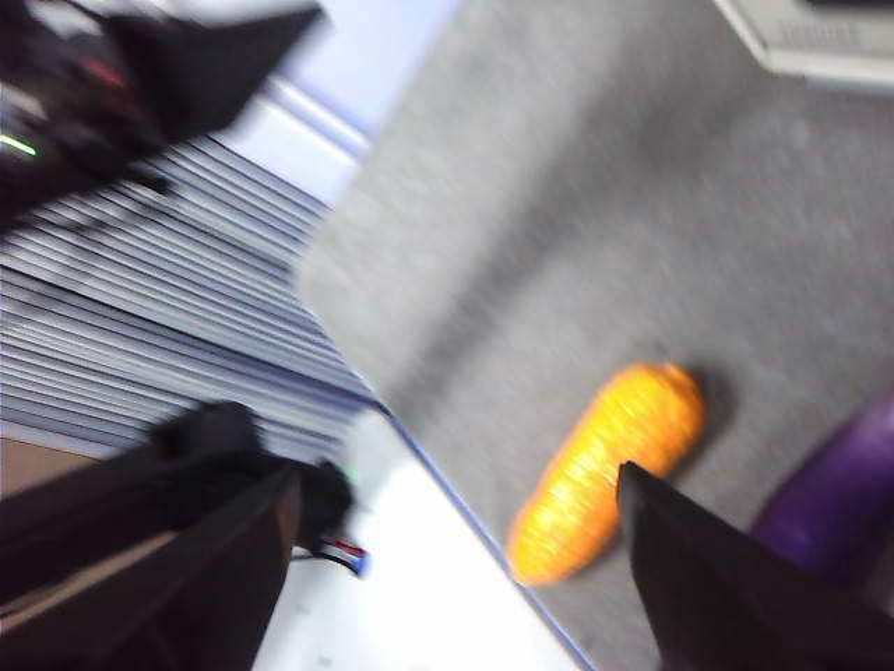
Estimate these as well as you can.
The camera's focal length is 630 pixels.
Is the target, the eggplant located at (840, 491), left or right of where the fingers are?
My answer: right.
